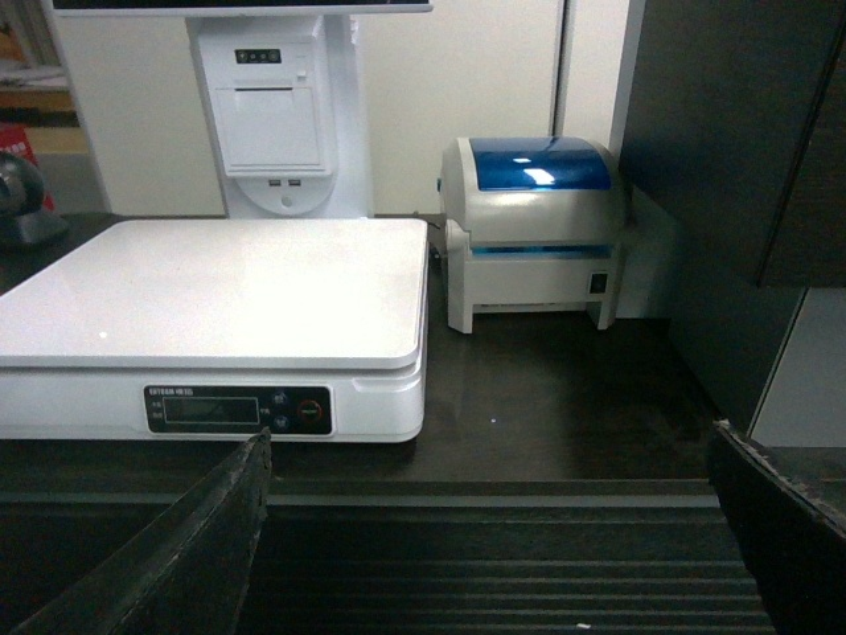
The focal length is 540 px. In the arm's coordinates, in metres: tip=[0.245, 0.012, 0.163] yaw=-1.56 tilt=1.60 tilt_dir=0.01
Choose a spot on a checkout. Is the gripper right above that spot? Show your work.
Checkout: pixel (502, 582)
Spot straight below the gripper: below the image
Offset right in the image ≈ 0.045 m
Offset up in the image ≈ 0.203 m
Image right, in the arm's axes = (cos(yaw), sin(yaw)) = (cos(-1.56), sin(-1.56)) = (0.011, -1.000)
Image up, in the arm's axes = (-sin(yaw), cos(yaw)) = (1.000, 0.011)
Move = offset right * image right + offset up * image up = 0.045 * (0.011, -1.000) + 0.203 * (1.000, 0.011) = (0.203, -0.043) m
New position = tip + move = (0.245, 0.012) + (0.203, -0.043) = (0.448, -0.031) m
Length of the move = sqrt(0.203^2 + (-0.043)^2) = 0.208 m
Lined up (within 0.02 m)? 0.208 >= 0.02, so no
